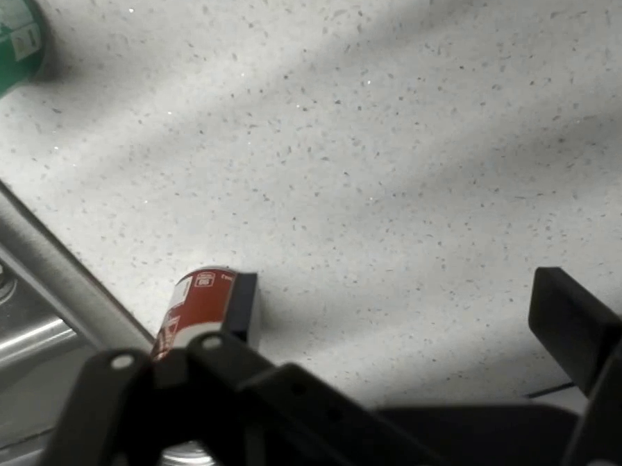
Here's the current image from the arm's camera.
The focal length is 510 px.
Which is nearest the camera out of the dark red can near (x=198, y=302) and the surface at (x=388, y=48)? the surface at (x=388, y=48)
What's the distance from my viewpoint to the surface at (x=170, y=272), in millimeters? 328 mm
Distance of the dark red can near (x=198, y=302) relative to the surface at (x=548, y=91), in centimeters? 21.9 cm
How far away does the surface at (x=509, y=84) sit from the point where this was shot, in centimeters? 25.8 cm
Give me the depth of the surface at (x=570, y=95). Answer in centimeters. 26.1 cm
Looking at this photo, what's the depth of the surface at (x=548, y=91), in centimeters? 26.0 cm
